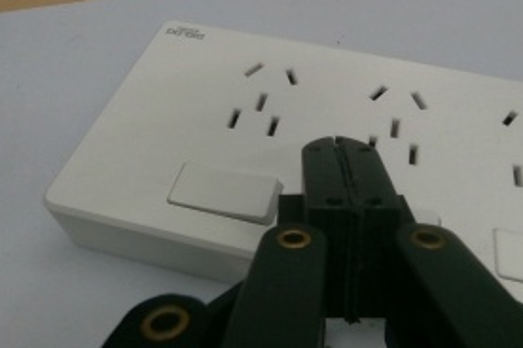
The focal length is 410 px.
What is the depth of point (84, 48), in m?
0.18
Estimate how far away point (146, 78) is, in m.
0.14
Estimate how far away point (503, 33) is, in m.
0.20
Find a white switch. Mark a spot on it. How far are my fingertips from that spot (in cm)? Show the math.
Where the fingertips would meet: at (329, 178), depth ≈ 11.4 cm
White switch: at (224, 193), depth ≈ 11.3 cm
Ahead = object depth − fingertip depth = 11.3 − 11.4 = -0.1 cm
Right of the fingertips ≈ -2.9 cm
Down from the fingertips ≈ 0.4 cm
Straight-line distance = √(ahead² + right² + down²) = √((-0.1)² + (-2.9)² + 0.4²) = 2.9 cm
